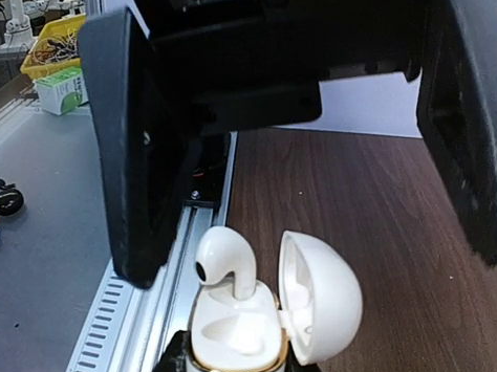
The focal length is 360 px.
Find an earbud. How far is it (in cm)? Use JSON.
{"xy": [225, 253], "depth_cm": 9.4}
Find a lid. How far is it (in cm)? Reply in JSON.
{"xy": [319, 286], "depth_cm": 6.4}
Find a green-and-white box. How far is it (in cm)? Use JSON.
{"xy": [62, 92], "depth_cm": 70.1}
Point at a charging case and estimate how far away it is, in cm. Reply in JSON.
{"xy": [241, 341], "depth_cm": 7.0}
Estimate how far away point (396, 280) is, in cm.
37.0
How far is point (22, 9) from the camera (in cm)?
106.6
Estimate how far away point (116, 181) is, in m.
0.08
